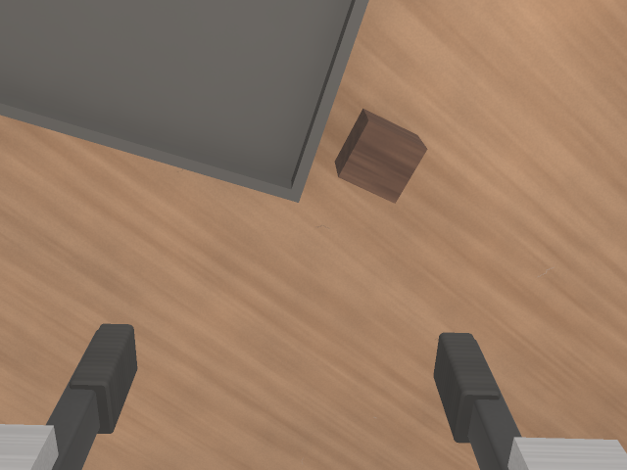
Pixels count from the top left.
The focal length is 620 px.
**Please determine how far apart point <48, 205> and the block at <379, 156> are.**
13.1 cm.

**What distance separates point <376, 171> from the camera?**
22.3 cm.

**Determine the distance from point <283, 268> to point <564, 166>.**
11.8 cm.

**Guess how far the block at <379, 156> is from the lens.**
22.0 cm.

